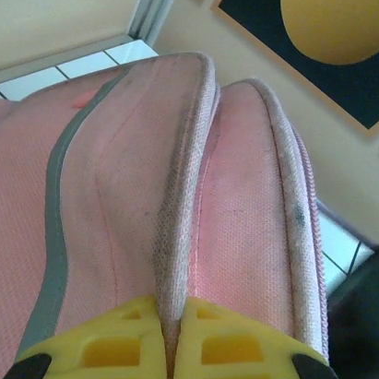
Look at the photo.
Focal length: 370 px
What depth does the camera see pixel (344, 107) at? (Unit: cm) 57.7 cm.
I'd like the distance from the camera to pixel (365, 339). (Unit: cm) 12.2 cm.
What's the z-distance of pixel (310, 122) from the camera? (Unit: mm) 612 mm.
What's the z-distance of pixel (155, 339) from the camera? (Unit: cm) 6.9 cm.
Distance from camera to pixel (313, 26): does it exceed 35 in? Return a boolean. False
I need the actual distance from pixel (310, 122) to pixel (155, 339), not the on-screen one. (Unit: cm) 59.5 cm.
